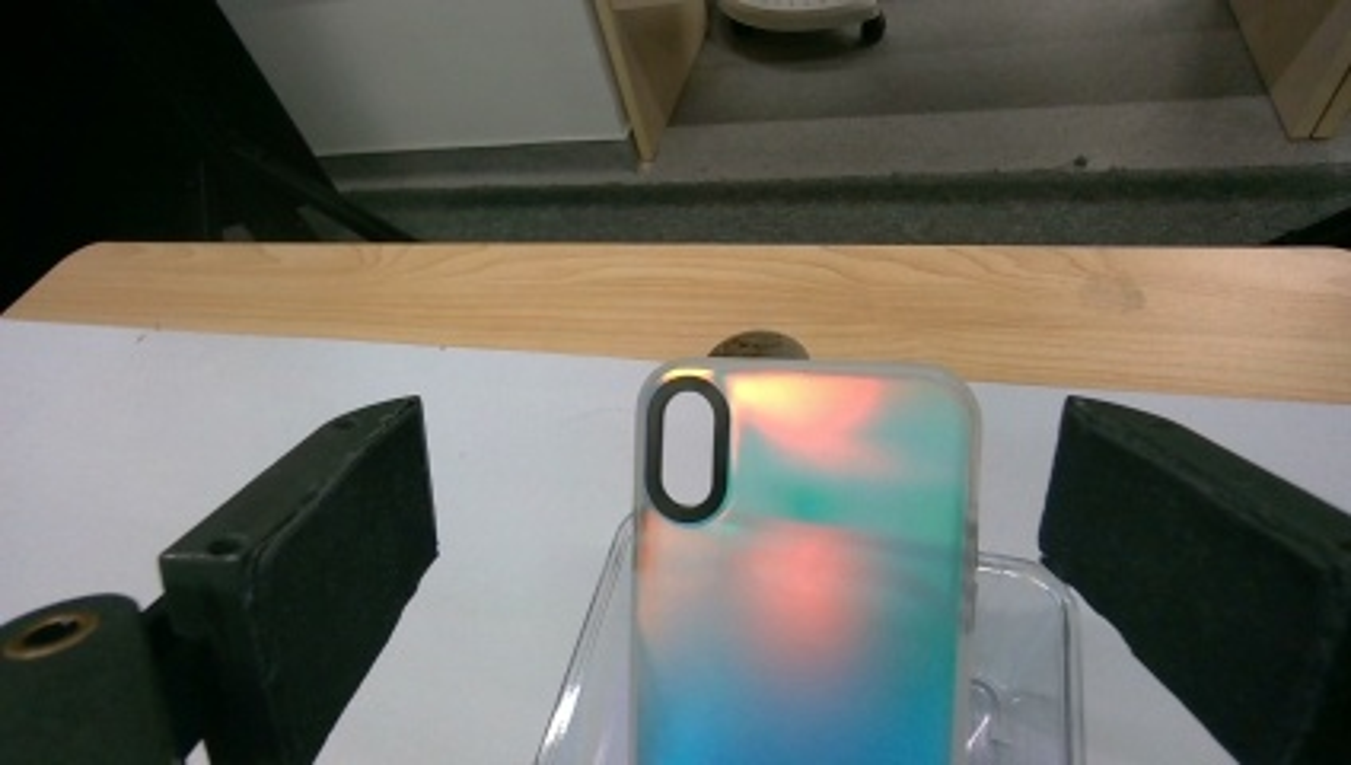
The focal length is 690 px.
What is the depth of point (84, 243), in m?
1.15
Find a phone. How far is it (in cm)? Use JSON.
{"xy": [804, 565], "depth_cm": 14.5}
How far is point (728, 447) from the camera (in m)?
0.15
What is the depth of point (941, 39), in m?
1.54
